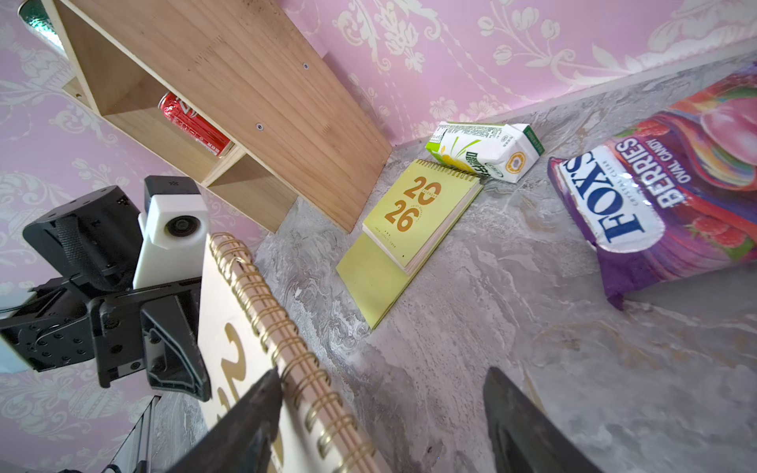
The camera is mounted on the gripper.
Query: how much do we shift the wrist sideways to center the fingers on the carton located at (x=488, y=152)
(Unit: mm) A rough figure will do. Answer in a sentence.
Result: To line the gripper up with the carton, it needs to move 113 mm right.
Query: Ignoring left-right and up-down, how far ahead of the fingers along the gripper's pointing direction is the carton, in mm? A rough figure will do. Answer in a sentence.
Result: Measured along the approach axis, the fingertips are short of the carton by 224 mm.
Query: From the camera's perspective on the wrist, up or down to point at the carton? Answer in a sentence.
Result: Judging by the wrist camera, the tool tip reaches alignment with the carton by moving up.
